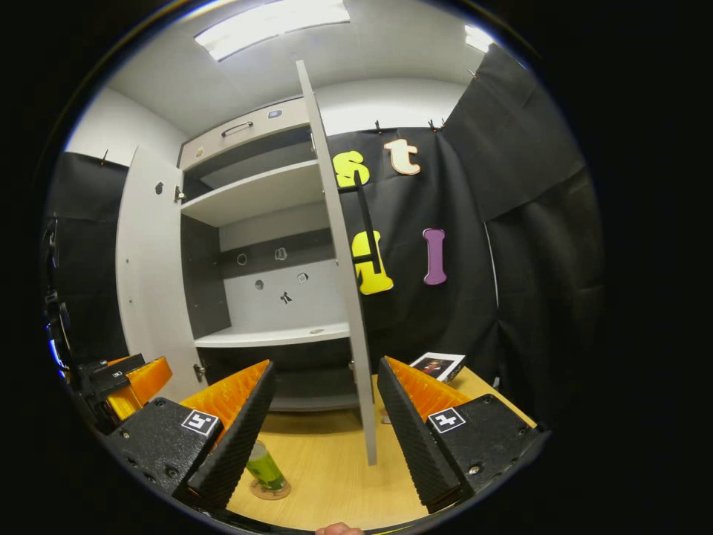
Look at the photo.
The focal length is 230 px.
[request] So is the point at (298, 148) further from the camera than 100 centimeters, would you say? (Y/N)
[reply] N
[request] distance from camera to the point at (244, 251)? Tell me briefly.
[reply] The camera is 74.3 centimeters from the point at (244, 251).
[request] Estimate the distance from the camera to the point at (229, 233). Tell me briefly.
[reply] I'd estimate 74.5 centimeters.
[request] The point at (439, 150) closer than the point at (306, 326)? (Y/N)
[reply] N
